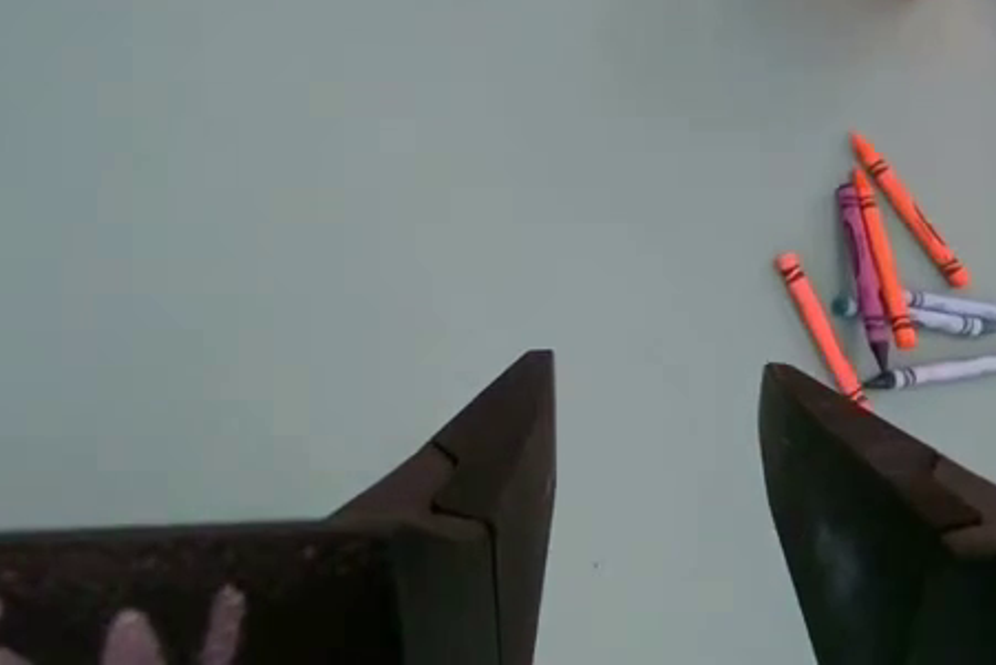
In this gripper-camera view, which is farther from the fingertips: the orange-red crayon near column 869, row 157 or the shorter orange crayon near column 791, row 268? orange-red crayon
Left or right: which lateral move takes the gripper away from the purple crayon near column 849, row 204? left
